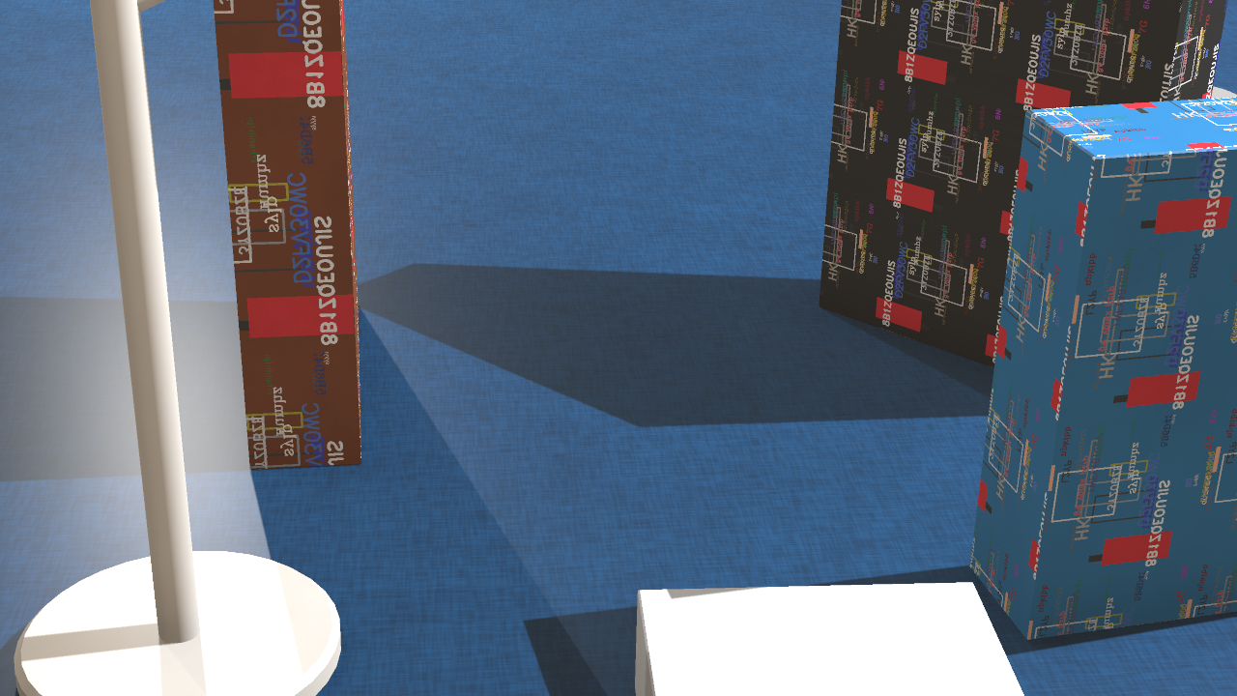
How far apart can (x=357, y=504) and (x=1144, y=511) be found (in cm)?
35.9

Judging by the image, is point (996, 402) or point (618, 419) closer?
point (996, 402)

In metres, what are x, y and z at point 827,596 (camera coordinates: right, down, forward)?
(0.082, 0.097, 0.700)

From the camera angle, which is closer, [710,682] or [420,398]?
[710,682]

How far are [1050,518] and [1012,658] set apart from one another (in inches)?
2.46

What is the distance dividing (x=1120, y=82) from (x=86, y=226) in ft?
2.147

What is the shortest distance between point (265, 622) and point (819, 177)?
0.651 m

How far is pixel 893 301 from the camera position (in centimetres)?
102.9

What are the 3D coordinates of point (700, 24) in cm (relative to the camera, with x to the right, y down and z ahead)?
(7.4, -29.4, 163.2)

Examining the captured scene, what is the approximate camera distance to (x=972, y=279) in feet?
3.241

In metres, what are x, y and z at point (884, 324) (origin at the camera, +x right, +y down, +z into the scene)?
(0.154, -0.014, 1.038)

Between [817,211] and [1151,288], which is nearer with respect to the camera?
[1151,288]

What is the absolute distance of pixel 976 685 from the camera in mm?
650

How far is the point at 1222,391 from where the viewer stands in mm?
728

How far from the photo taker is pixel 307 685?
703 mm

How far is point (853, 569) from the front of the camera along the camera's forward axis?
80.7 centimetres

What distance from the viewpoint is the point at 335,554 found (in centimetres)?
81.0

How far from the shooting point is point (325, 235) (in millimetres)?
830

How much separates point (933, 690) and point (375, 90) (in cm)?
90.8

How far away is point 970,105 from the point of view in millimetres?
954

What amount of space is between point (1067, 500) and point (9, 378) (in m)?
0.562

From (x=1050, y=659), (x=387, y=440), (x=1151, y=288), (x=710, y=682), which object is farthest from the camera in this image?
(x=387, y=440)

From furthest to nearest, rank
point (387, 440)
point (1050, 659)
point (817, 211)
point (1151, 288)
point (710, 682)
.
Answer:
point (817, 211) → point (387, 440) → point (1050, 659) → point (1151, 288) → point (710, 682)
